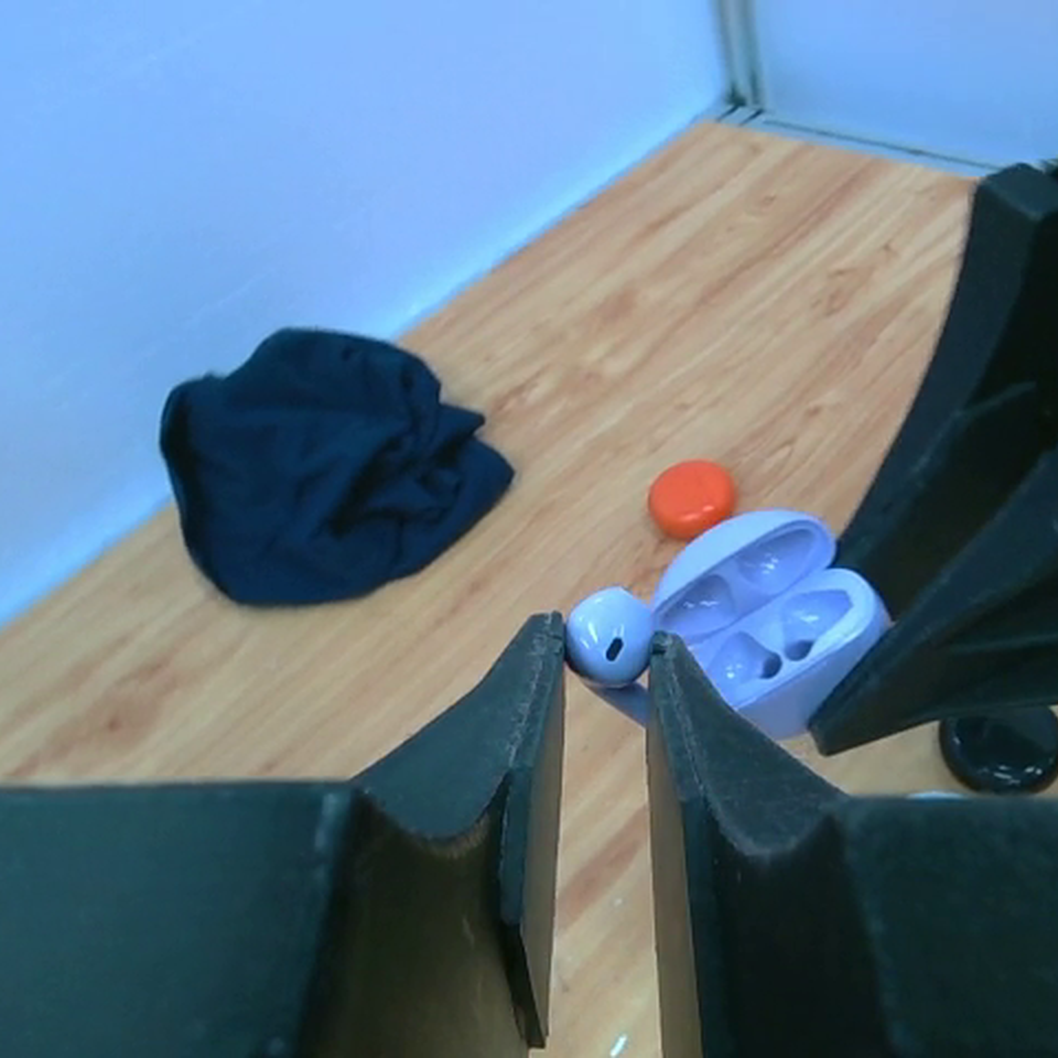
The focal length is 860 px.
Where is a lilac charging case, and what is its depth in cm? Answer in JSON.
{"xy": [776, 627], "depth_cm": 19.6}
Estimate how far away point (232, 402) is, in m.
0.510
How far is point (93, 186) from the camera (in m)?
0.530
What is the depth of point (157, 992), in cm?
2.9
